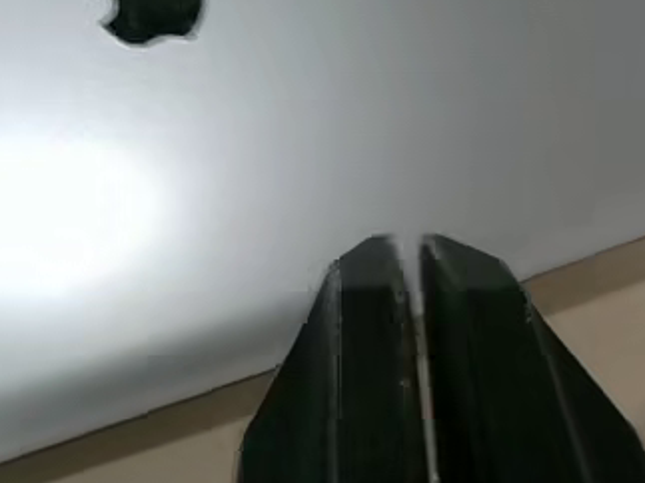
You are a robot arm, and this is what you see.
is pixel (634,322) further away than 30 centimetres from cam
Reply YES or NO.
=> NO
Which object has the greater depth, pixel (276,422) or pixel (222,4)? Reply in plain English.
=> Looks like pixel (222,4).
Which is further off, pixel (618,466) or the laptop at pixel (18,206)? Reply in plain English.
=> The laptop at pixel (18,206) is the farther one.
